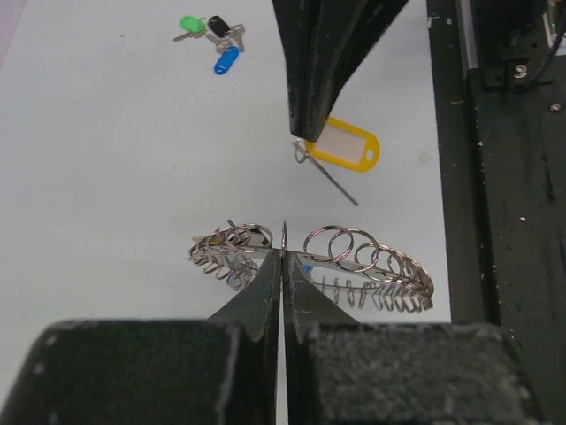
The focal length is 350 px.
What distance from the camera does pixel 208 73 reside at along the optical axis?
0.49 m

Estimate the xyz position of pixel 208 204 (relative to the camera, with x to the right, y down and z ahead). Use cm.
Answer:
(-9.6, -1.4, 42.6)

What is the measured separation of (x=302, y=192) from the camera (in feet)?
1.32

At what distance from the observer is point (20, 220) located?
0.49 m

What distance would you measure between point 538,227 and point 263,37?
415 mm

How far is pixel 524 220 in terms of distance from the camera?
0.34 m

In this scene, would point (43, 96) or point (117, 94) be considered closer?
point (117, 94)

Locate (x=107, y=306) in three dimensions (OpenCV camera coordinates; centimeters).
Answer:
(-21.5, 11.0, 41.3)

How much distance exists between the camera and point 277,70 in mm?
467

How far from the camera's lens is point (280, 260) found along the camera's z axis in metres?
0.13

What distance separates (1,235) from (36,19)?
16.26 inches

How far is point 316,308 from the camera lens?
85mm

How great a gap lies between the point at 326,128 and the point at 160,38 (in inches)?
18.98

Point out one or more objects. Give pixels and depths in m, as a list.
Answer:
- yellow key (347, 146): 0.183 m

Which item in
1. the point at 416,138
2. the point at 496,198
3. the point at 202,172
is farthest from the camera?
the point at 202,172

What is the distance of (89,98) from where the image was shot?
1.742 ft

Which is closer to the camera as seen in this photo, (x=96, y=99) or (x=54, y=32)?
(x=96, y=99)

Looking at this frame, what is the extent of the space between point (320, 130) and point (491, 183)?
0.902ft
